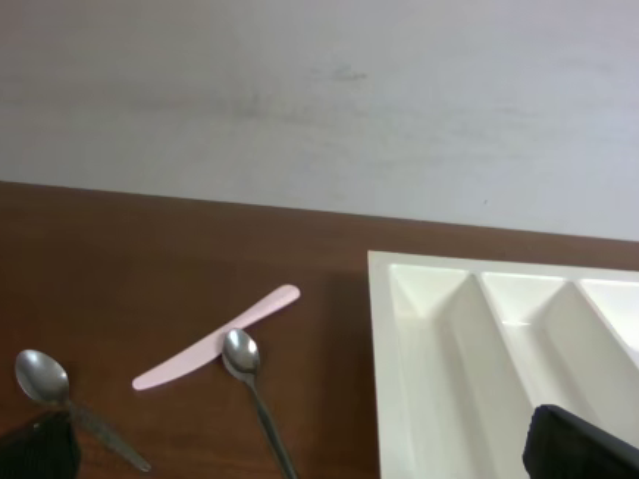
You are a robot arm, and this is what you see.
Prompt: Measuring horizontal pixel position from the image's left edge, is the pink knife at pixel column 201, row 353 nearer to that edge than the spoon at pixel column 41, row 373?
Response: No.

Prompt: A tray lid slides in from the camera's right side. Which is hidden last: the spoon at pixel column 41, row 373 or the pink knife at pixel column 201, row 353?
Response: The spoon.

